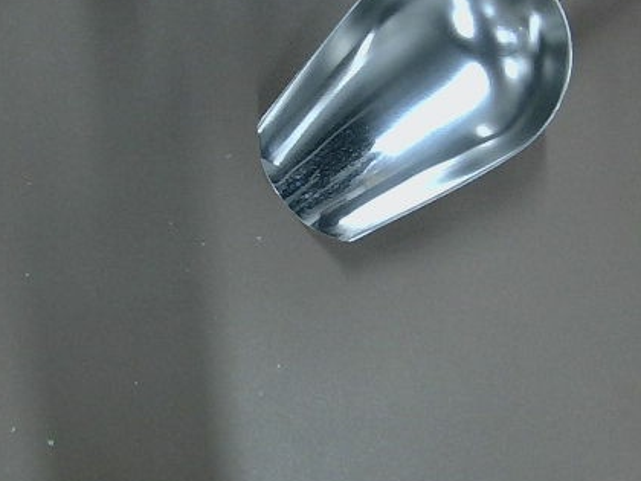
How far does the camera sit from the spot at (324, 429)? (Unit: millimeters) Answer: Approx. 346 mm
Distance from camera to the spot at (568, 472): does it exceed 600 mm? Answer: No
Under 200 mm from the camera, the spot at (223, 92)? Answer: No
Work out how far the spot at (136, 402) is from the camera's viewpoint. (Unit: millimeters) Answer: Approx. 345 mm
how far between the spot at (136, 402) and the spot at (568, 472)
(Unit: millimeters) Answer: Approx. 212 mm
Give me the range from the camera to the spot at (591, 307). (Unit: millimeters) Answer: Approx. 345 mm
